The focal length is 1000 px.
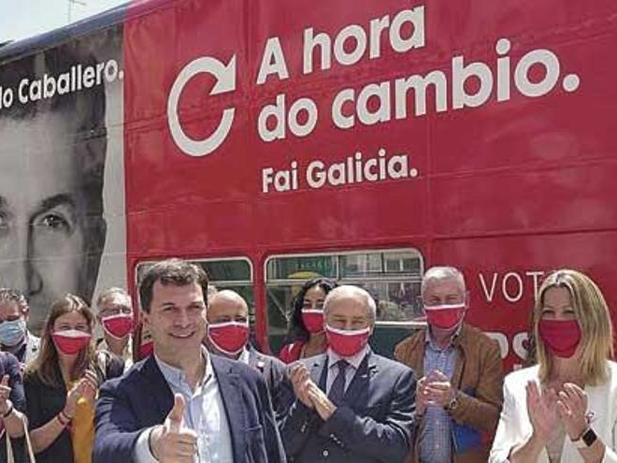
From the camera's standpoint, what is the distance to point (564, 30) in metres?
4.13

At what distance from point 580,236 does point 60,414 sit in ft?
7.61

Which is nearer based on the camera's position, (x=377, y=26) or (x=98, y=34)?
(x=377, y=26)

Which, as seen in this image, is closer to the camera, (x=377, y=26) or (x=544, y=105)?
(x=544, y=105)

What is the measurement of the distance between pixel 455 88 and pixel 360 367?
141cm

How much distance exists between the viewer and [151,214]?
6179mm

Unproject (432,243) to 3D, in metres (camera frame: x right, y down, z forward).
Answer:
(0.56, 0.06, 4.56)

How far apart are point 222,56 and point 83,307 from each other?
1844 millimetres

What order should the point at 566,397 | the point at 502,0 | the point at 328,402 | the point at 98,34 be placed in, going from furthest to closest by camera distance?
the point at 98,34, the point at 502,0, the point at 328,402, the point at 566,397

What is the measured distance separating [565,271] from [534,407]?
631 mm

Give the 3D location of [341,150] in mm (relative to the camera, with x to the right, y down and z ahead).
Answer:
(166, -407, 5016)

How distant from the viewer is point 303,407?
151 inches

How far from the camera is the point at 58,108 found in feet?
23.0

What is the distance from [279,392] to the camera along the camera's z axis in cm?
411

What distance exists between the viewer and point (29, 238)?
717cm

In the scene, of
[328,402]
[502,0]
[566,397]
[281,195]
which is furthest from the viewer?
[281,195]

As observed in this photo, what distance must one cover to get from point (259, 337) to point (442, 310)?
1633 millimetres

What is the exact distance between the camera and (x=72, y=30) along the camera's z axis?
22.9 ft

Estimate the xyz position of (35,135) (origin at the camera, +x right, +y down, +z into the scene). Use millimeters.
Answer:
(-1952, -690, 7182)

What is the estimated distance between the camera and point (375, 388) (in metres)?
3.81

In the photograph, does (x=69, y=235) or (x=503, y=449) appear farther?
(x=69, y=235)

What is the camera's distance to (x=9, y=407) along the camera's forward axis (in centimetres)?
438

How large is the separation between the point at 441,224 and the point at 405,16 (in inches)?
40.8
